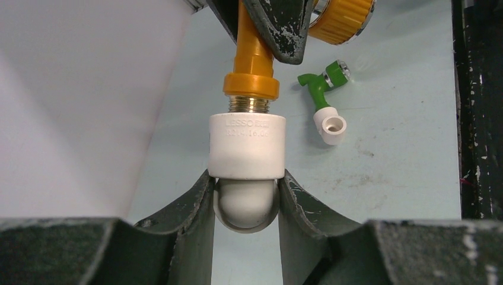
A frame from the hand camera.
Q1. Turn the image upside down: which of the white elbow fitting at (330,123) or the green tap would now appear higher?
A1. the white elbow fitting

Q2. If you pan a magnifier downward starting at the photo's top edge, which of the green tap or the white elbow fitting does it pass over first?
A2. the green tap

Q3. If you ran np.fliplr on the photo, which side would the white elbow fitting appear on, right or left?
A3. left

